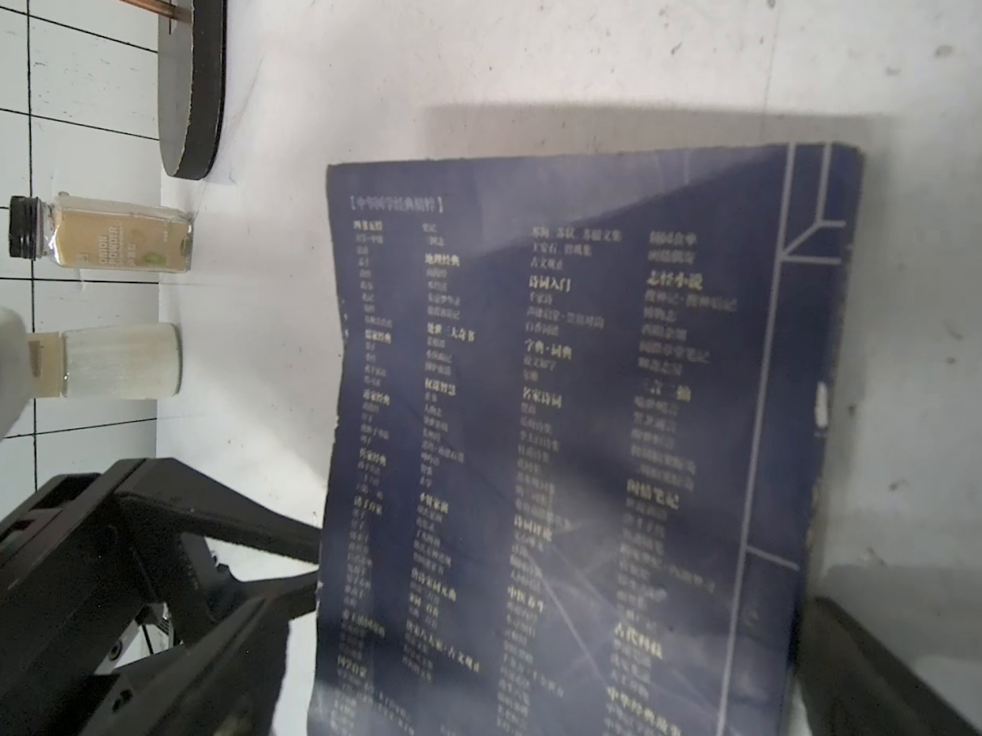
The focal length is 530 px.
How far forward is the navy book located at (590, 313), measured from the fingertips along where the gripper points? 34 millimeters
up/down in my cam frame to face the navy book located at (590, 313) up
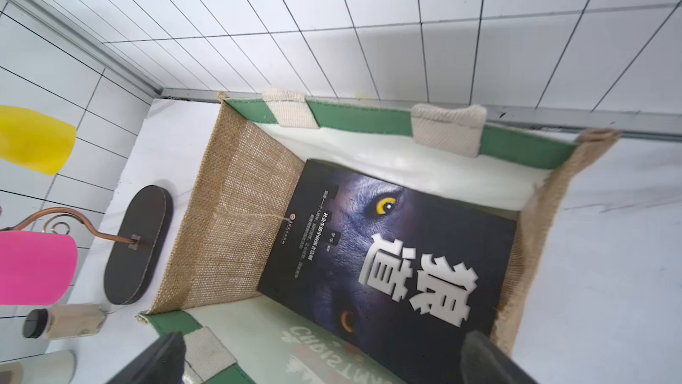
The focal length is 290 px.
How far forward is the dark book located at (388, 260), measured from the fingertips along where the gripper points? 156 millimeters
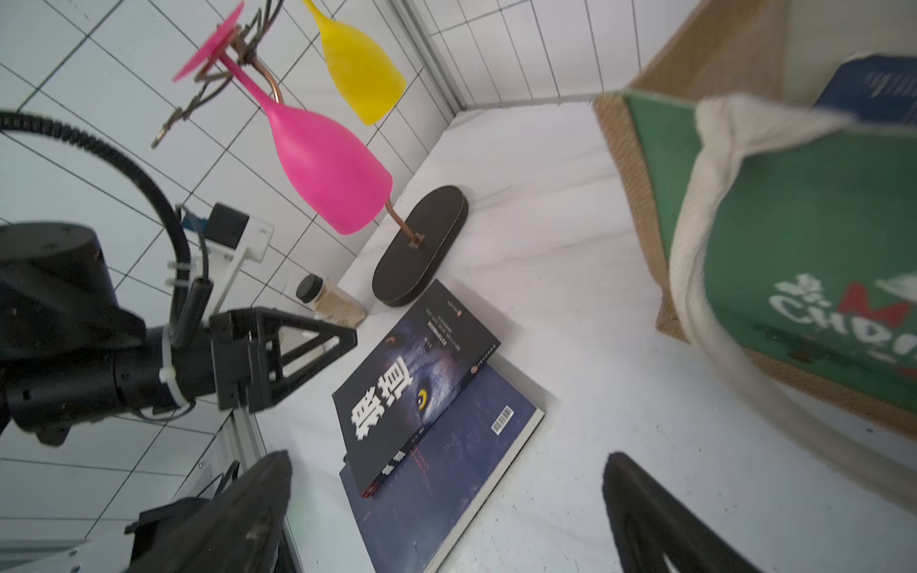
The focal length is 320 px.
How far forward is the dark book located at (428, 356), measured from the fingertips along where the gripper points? 237 millimeters
